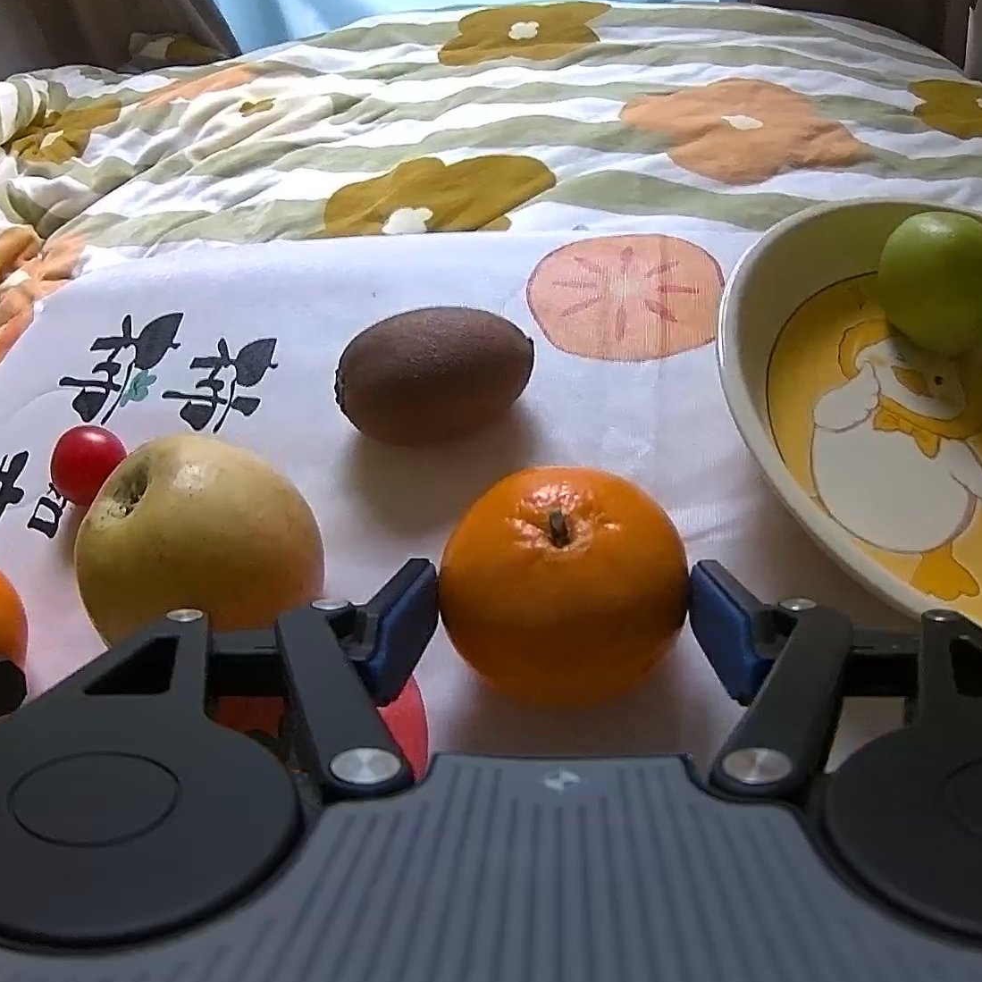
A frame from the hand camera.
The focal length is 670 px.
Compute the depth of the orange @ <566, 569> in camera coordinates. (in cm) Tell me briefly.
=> Depth: 12.1cm.
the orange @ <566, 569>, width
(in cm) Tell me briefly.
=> Just about 4.9cm.
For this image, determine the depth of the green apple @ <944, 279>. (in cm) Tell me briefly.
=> Roughly 20.5cm from the viewpoint.
